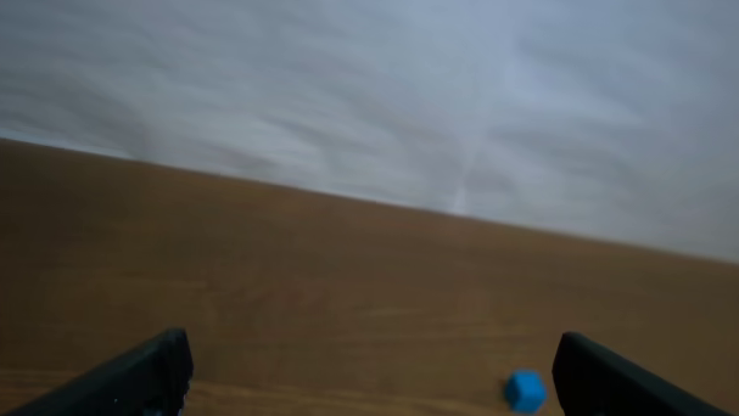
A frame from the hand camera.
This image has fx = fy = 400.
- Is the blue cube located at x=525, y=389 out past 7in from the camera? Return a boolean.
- True
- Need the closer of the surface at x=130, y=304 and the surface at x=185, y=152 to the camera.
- The surface at x=130, y=304 is closest.
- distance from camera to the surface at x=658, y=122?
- The camera is 26in from the surface at x=658, y=122.
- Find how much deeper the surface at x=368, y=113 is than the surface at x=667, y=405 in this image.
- I'd say 22in.
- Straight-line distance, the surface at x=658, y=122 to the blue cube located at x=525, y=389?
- 22in or so.
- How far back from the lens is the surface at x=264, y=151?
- Looks like 25in.
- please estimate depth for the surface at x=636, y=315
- 23in, roughly.
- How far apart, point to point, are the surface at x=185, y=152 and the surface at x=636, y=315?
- 29in
